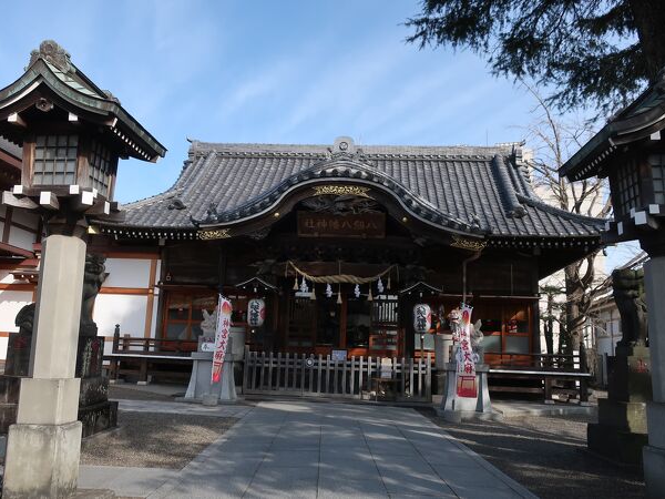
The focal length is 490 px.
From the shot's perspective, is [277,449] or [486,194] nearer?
[277,449]

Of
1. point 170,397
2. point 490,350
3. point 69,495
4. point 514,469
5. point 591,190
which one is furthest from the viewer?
point 591,190

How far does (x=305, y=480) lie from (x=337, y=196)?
8654 millimetres

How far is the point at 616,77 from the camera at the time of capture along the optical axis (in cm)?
908

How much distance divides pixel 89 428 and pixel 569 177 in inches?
317

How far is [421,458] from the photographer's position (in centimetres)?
701

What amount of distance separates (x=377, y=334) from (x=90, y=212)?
33.8 ft

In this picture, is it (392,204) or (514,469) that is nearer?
(514,469)

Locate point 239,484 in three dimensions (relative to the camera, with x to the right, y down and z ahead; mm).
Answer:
(-1047, 2652, 5536)

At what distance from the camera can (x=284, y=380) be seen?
13.5m

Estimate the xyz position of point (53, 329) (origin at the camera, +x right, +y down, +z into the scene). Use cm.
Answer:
(-282, 81, 491)

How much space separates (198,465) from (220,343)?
5.09m

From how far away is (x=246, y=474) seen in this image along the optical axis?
19.4 feet

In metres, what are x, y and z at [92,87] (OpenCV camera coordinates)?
(-2.90, -1.96, 5.87)

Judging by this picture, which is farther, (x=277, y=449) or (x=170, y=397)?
(x=170, y=397)

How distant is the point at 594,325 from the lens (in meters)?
24.2

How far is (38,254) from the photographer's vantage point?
18.3m

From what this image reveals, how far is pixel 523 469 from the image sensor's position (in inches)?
265

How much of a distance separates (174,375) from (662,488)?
12.3 metres

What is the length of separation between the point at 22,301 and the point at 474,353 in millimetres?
15511

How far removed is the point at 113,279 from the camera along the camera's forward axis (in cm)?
1571

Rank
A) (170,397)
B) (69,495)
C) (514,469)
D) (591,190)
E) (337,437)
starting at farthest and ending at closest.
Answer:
(591,190)
(170,397)
(337,437)
(514,469)
(69,495)

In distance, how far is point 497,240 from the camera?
13976mm
